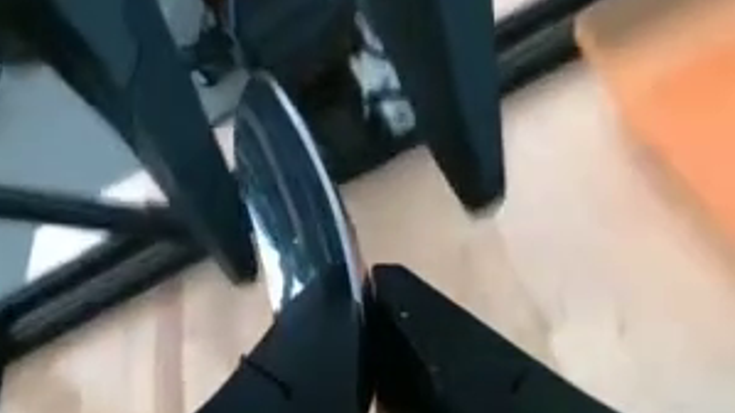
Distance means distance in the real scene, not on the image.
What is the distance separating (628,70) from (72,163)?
2564 millimetres

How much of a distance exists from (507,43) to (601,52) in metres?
0.118

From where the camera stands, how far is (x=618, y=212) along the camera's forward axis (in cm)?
48.6

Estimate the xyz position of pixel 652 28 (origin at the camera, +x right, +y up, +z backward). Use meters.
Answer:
(0.187, 0.119, -0.540)

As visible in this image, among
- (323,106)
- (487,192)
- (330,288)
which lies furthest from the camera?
(323,106)

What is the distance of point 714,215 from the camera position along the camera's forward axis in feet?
1.489

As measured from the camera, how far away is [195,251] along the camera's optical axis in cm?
63.5

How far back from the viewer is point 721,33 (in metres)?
0.539

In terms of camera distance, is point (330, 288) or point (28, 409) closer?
point (330, 288)

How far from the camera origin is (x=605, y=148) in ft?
1.725

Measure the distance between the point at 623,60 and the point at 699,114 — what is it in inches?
2.45

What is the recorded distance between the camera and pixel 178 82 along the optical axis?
13.1 cm

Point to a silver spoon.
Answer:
(288, 212)

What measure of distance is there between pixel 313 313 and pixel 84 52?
7.2 cm

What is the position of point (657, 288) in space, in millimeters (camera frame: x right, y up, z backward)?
(151, -43, -439)

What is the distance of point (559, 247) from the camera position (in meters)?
0.488

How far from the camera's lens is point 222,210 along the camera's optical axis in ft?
0.423
